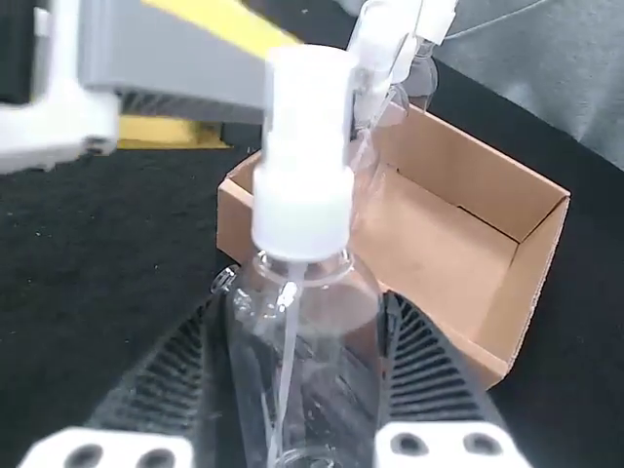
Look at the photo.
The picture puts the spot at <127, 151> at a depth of twenty-eight centimetres.
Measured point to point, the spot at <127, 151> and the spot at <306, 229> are twenty-two centimetres apart.
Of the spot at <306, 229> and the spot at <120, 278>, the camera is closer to the spot at <306, 229>.
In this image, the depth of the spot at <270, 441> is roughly twelve centimetres.
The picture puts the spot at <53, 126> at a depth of eight centimetres.
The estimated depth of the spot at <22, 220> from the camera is twenty-four centimetres.
